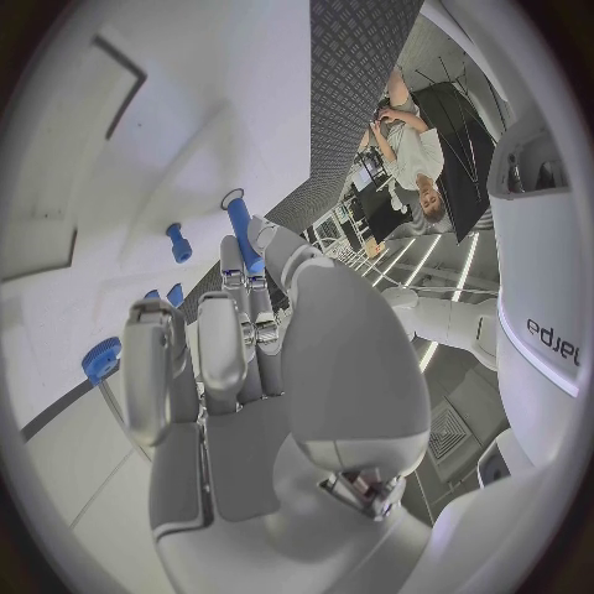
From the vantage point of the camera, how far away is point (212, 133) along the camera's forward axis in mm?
65

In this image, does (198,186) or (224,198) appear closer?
(198,186)

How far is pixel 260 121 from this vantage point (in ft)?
0.262

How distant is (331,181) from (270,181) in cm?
20.0

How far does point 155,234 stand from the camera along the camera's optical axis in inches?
3.50

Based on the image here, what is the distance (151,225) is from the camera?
3.16 inches

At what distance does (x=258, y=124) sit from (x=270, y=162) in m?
0.044

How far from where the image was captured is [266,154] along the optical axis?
0.111 m

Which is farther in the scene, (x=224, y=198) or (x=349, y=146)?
(x=349, y=146)

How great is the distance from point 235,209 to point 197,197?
3.5 centimetres

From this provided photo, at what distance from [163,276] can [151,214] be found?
83mm

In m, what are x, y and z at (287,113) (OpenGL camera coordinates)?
(-0.002, 0.099, -0.086)

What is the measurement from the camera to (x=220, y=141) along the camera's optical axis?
2.89 inches

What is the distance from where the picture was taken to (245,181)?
0.401 ft

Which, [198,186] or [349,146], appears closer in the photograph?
[198,186]

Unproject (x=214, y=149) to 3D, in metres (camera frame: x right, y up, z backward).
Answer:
(-0.043, 0.067, -0.075)

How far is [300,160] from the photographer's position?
15.7cm

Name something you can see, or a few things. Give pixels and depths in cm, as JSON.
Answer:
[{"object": "blue peg", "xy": [239, 224], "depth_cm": 12.3}]
